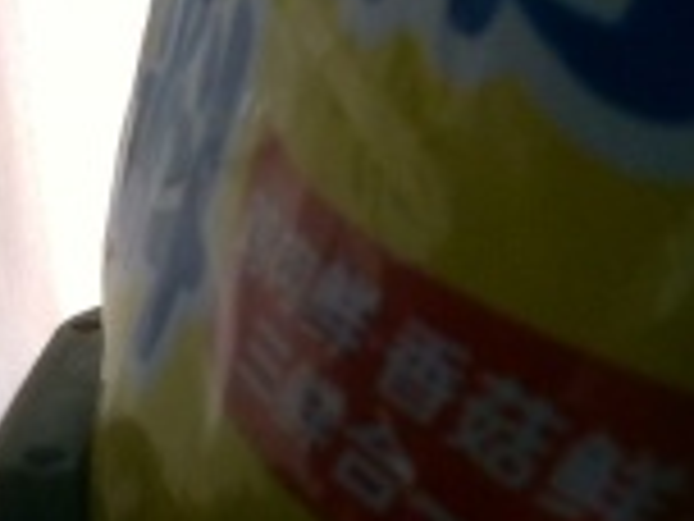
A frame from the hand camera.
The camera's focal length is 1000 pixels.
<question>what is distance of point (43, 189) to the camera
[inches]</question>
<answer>10.0 in.</answer>
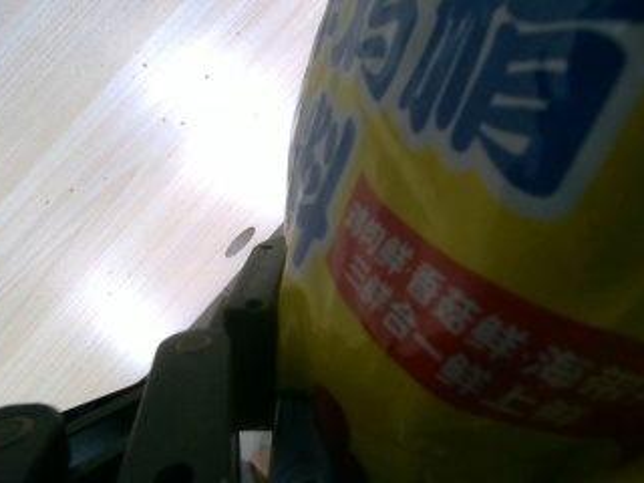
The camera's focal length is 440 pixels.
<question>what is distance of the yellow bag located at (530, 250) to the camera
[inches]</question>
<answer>1.8 in.</answer>
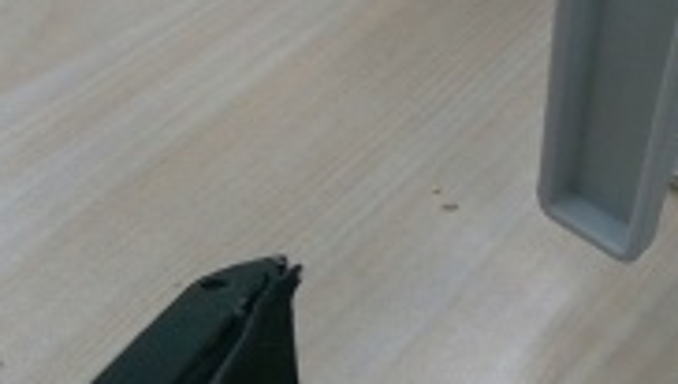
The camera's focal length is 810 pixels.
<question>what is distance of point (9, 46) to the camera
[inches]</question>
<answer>9.4 in.</answer>
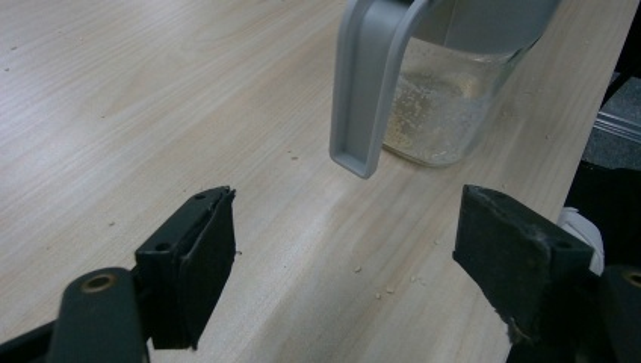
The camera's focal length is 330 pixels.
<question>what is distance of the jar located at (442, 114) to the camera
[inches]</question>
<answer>5.7 in.</answer>
